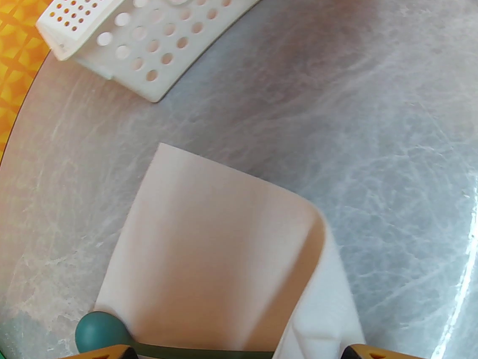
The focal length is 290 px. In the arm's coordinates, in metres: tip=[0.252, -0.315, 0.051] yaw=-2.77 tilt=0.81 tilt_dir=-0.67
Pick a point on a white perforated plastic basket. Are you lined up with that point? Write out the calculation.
White perforated plastic basket: at (140, 40)
Spot straight below the gripper: (257, 328)
Error right in the picture: about -0.049 m
Error up in the picture: about 0.155 m
Picture right, in the arm's axes = (cos(yaw), sin(yaw)) = (cos(-2.77), sin(-2.77)) = (-0.932, -0.363)
Picture up, in the arm's axes = (-sin(yaw), cos(yaw)) = (0.363, -0.932)
Move = error right * picture right + error up * picture up = -0.049 * (-0.932, -0.363) + 0.155 * (0.363, -0.932) = (0.102, -0.127) m
Target = tip + move = (0.252, -0.315) + (0.102, -0.127) = (0.354, -0.442) m
Length of the move = sqrt(0.102^2 + (-0.127)^2) = 0.163 m
Lined up (within 0.02 m)? 0.163 >= 0.02, so no
